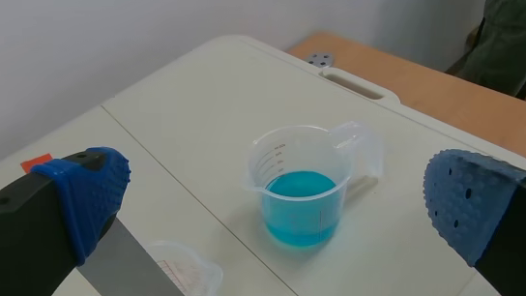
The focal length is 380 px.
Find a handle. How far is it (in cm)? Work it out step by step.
Pixel: (353, 136)
Edge pixels: (354, 155), (375, 134)
Apparent size = sqrt((375 - 354)^2 + (155 - 134)^2) = 30 px
Real size ≈ 3.0 cm
Distance from the camera = focal length * real size / apparent size = 380 * 3.0 / 30 = 38.0 cm
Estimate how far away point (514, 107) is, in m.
0.752
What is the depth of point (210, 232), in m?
0.399
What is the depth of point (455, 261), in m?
0.332
